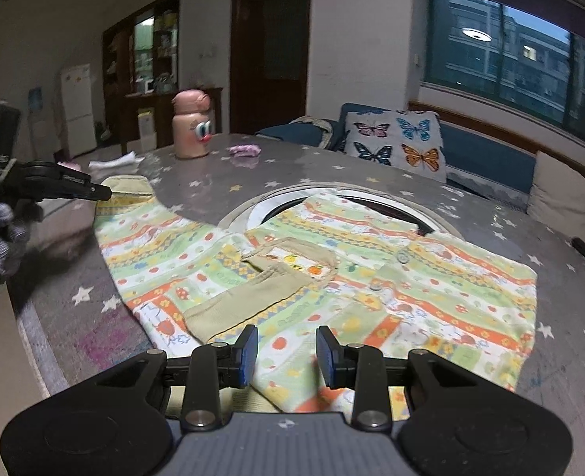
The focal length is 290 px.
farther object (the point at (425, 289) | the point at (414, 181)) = the point at (414, 181)
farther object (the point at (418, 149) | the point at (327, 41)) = the point at (327, 41)
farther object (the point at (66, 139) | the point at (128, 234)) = the point at (66, 139)
